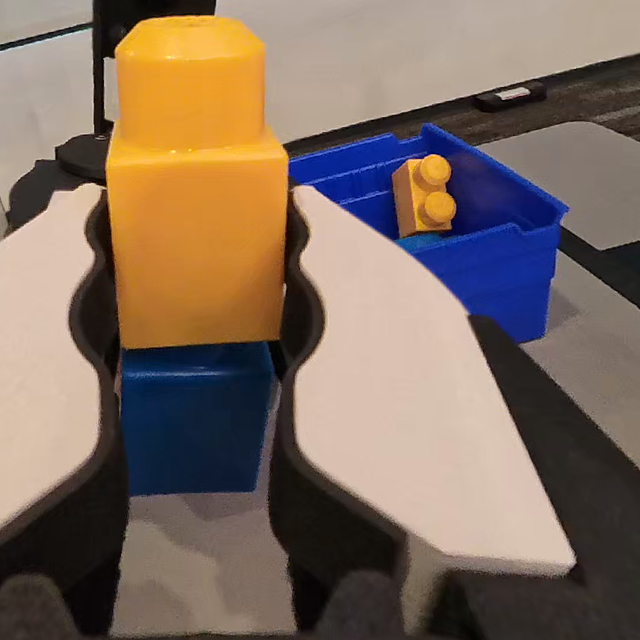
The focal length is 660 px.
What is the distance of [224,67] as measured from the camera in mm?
101

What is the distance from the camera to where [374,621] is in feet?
0.209

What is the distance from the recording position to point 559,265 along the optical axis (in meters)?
0.572

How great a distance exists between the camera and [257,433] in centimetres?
13.9

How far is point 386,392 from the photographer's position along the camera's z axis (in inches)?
3.38

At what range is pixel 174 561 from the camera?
38.0cm
